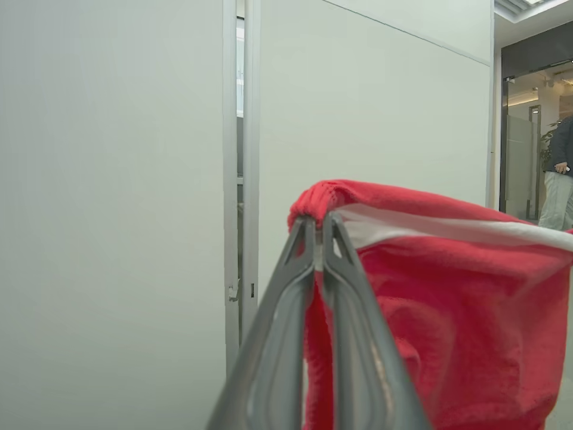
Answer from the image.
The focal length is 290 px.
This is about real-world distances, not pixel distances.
Q: Can you measure the spot at [131, 107] to the spot at [115, 21]? Reply in plain English.
A: Straight line: 6.4 inches.
Q: How far would I have to move to get from the spot at [91, 404] to the spot at [40, 94] in a straight line? Reply in plain English.
A: Looks like 23.3 inches.
Q: What is the distance between the spot at [514, 30] and the spot at [179, 73], measured point to point? Reply in plain English.
A: About 177.5 inches, straight-line.
Q: which one is more distant the spot at [514, 30] or the spot at [115, 21]
Reply in plain English.
A: The spot at [514, 30] lies farther out.
Q: Depth of the spot at [91, 404] from the viewer? Reply in plain English.
A: Around 23.4 inches.
Q: Need depth of the spot at [131, 107] from the camera. Reply in plain English.
A: Depth: 22.9 inches.
Q: Estimate the distance between the camera and the spot at [40, 94]. Reply in plain English.
A: It's about 20.4 inches away.
